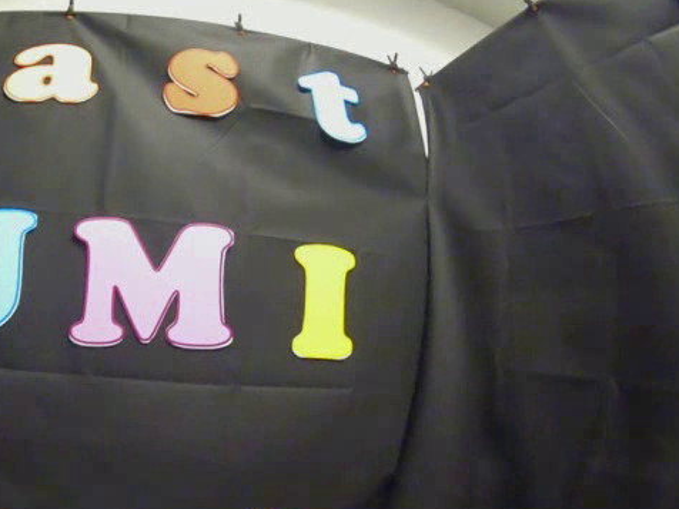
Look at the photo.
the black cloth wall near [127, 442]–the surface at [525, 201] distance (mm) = 1106
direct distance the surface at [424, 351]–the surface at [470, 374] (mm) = 152
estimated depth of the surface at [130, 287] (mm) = 871
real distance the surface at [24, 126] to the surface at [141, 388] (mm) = 736
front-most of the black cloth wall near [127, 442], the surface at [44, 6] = black cloth wall near [127, 442]
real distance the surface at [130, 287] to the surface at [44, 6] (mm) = 1013
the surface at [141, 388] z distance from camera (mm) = 820
